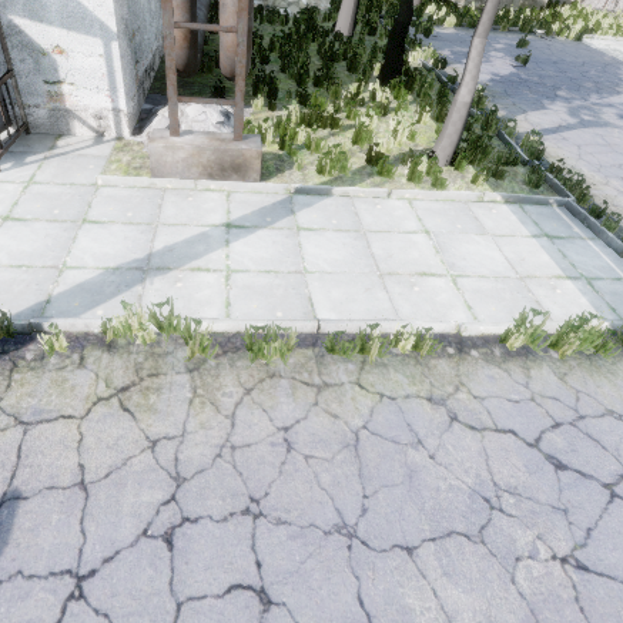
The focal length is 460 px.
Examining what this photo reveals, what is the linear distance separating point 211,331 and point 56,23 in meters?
5.79

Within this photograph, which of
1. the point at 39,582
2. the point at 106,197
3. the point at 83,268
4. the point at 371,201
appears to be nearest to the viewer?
the point at 39,582

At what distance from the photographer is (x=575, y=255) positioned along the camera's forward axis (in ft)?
23.3

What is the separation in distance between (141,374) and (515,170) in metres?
8.10

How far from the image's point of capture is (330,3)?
63.0 feet

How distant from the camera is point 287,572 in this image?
341 centimetres

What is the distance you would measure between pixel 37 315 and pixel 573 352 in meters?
6.00

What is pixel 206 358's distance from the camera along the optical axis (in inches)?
184

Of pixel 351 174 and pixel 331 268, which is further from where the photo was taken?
pixel 351 174

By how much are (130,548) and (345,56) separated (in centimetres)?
1377

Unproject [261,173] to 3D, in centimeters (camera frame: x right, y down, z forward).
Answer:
(-88, -240, 770)

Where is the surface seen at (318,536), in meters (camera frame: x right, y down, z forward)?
(0.04, 1.72, 3.62)

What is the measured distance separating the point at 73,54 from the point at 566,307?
27.2 ft

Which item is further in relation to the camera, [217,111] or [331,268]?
[217,111]

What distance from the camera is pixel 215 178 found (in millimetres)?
7266

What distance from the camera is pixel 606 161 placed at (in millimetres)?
10041

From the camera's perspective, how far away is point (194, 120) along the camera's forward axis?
26.4 feet

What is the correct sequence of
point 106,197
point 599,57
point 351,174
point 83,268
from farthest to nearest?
point 599,57 > point 351,174 > point 106,197 > point 83,268

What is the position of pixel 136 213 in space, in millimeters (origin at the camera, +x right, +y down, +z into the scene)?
(-2547, -1431, 6350)

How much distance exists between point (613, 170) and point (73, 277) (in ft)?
34.2

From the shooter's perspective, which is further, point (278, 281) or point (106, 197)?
point (106, 197)

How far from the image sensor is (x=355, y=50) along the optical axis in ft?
45.8

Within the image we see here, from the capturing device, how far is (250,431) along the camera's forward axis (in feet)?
13.7
